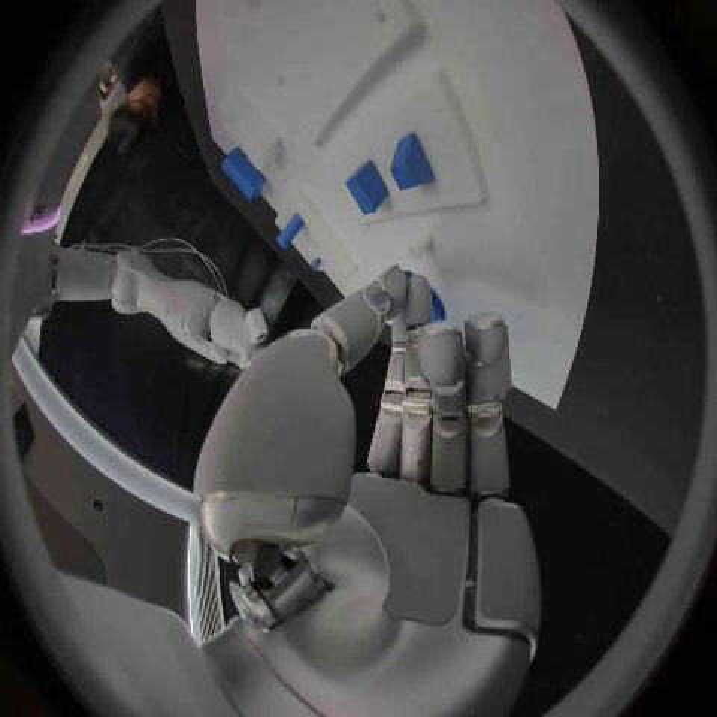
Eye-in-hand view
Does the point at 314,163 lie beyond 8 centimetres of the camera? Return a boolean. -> true
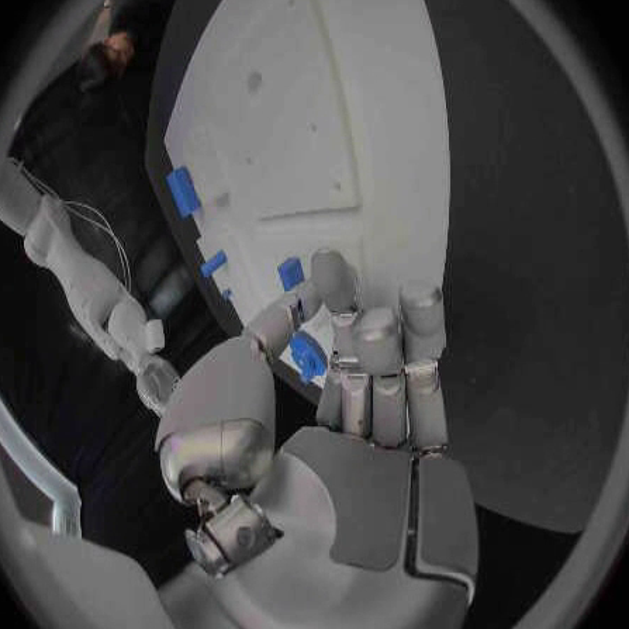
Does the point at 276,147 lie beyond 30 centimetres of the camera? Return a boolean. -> false
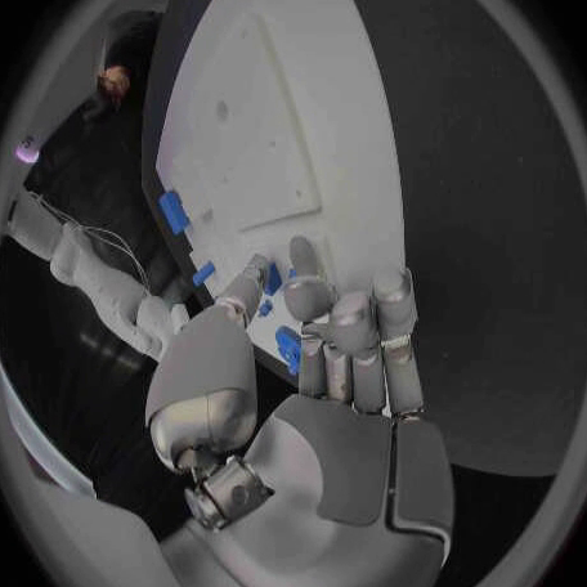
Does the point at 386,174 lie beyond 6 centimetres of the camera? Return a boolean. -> true
